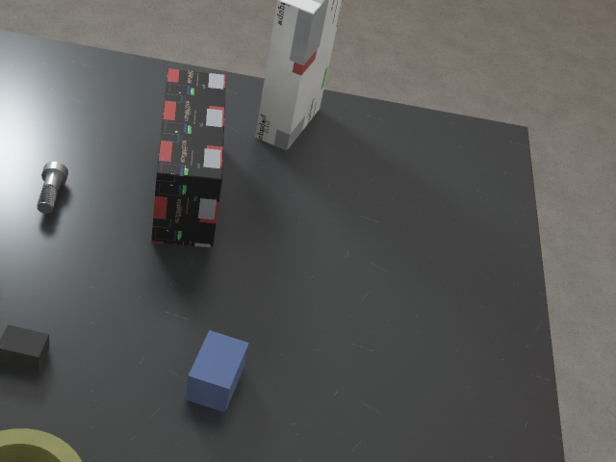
(1) Between the block located at x=23, y=347 and the spot at x=306, y=3, what's closest to the camera? Tell me briefly.
Solution: That's the block located at x=23, y=347.
(2) Between the spot at x=252, y=67 and the bolt located at x=51, y=185, what's closest to the camera? Tell me briefly.
Solution: That's the bolt located at x=51, y=185.
(3) Between the spot at x=151, y=96 and the spot at x=173, y=140, what's closest to the camera? Tell me briefly.
Solution: That's the spot at x=173, y=140.
(4) Between the spot at x=278, y=146 and the box located at x=190, y=159, what's closest to the camera? Tell me briefly.
Solution: That's the box located at x=190, y=159.
(5) Estimate the distance between the camera and the spot at x=184, y=88. Tell me briefly.
Solution: About 101.7 centimeters from the camera.
